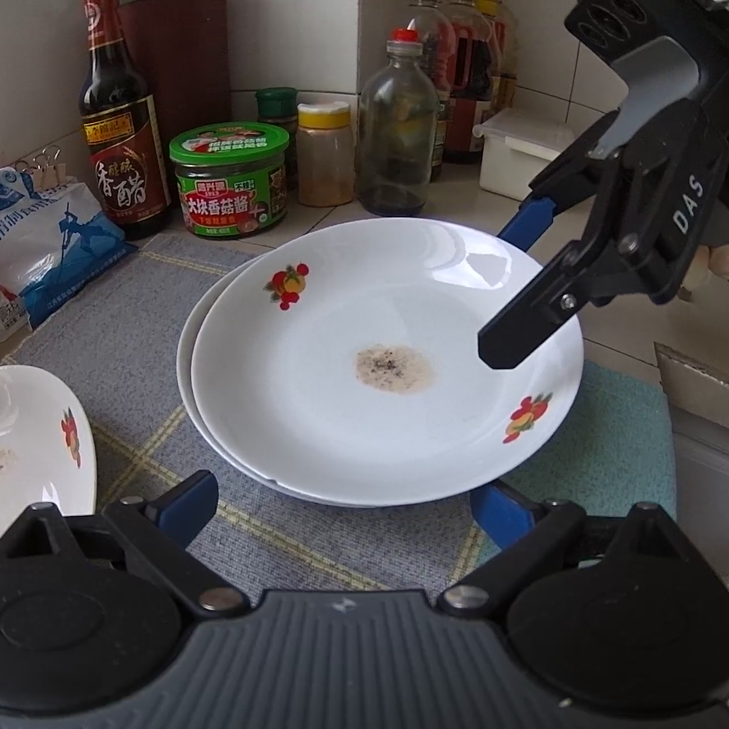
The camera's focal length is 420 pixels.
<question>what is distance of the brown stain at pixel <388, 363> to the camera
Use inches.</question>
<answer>7.9 in.</answer>
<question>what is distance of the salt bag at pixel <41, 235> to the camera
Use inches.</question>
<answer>9.6 in.</answer>
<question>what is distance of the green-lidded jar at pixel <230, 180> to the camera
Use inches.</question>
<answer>11.5 in.</answer>
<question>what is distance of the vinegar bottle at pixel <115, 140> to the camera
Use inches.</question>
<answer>10.4 in.</answer>
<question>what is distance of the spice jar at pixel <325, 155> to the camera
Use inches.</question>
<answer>13.4 in.</answer>
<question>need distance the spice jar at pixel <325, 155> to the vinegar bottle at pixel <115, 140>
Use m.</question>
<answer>0.187 m.</answer>
